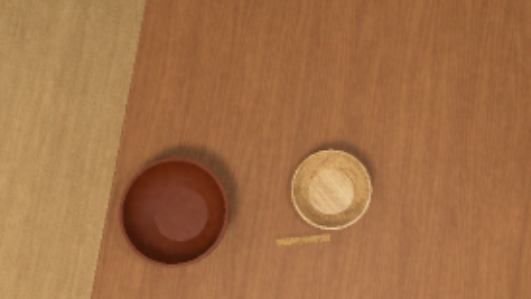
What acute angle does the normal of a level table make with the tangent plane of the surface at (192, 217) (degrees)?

90

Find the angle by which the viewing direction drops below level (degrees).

80

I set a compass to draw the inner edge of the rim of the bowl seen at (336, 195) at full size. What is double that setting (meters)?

0.109

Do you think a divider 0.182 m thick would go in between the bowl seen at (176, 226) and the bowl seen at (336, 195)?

No

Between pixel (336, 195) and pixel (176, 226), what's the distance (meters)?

0.240

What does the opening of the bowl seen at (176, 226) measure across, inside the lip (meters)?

0.145

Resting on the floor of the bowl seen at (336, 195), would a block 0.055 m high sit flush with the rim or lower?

No

